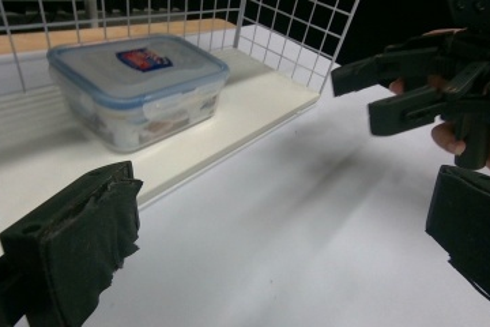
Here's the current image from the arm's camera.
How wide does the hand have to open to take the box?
12.0 cm.
